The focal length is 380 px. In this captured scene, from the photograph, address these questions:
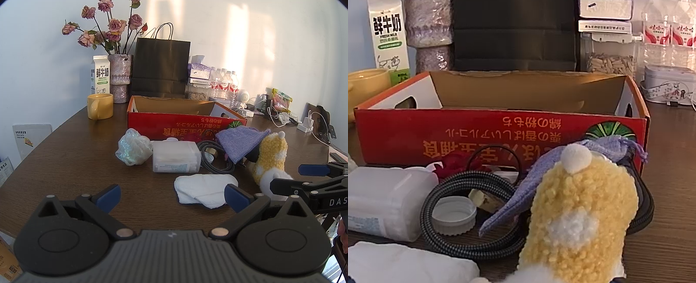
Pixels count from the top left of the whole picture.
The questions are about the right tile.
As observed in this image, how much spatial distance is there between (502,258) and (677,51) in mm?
645

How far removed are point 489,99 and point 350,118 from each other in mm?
232

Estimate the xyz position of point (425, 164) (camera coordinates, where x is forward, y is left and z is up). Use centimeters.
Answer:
(42.5, 11.0, -2.5)

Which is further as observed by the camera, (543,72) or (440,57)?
(440,57)

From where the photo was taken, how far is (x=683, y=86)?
2.237ft

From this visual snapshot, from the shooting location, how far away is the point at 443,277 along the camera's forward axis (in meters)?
0.23

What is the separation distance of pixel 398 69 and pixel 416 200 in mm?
562

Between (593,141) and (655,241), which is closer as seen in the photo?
(655,241)

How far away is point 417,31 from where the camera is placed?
78.2 cm

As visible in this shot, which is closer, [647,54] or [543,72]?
[543,72]

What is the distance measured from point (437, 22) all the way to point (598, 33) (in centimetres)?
33.6

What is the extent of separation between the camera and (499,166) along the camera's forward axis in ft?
1.34

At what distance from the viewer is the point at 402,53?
2.565 feet

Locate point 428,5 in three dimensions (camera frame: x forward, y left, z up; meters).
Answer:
(0.760, 0.191, 0.295)

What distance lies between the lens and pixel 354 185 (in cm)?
30.2

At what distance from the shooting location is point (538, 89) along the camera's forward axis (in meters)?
0.60

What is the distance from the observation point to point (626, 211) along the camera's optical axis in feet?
0.64
